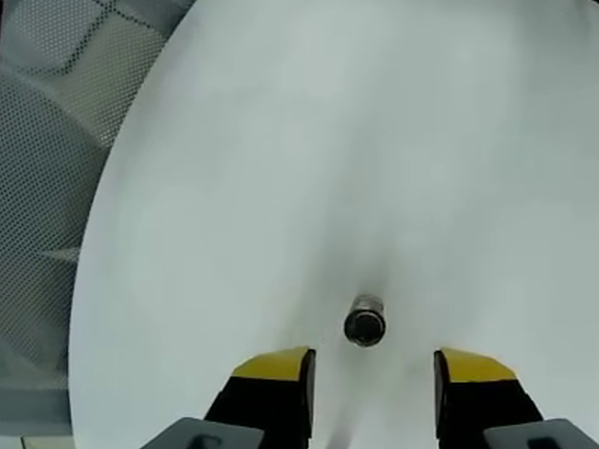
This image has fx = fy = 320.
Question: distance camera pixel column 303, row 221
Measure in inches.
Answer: 7.0

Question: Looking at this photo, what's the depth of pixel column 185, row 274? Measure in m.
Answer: 0.190

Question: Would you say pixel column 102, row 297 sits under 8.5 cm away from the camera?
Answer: nope

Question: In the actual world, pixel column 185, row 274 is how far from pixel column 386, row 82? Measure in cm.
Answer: 17.3

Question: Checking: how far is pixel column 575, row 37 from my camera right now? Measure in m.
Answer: 0.157

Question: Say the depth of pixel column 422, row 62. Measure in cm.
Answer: 17.9

